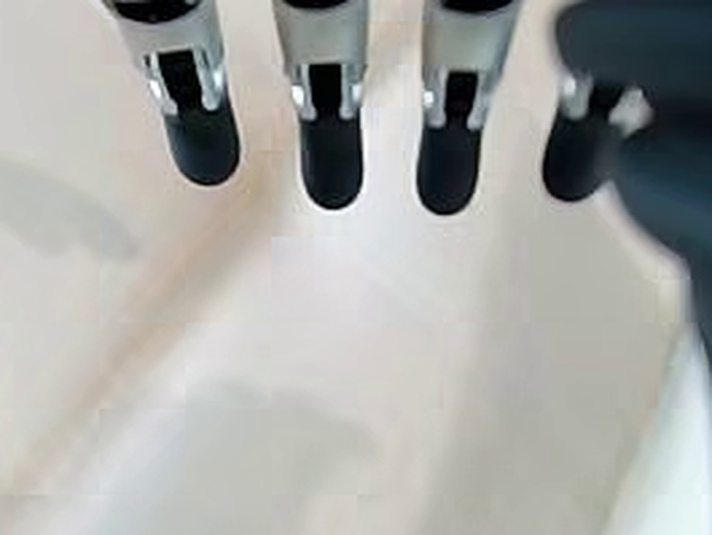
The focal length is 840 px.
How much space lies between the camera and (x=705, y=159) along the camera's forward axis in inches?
2.32

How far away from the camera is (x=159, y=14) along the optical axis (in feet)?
0.446

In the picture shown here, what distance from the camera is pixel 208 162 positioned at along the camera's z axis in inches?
7.33

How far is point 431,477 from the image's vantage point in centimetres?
41.2

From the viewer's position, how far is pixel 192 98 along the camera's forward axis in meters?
0.161

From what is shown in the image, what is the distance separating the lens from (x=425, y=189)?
0.198 metres

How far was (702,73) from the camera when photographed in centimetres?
5.7

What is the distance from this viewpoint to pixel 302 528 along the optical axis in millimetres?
387

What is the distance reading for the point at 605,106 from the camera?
0.444ft
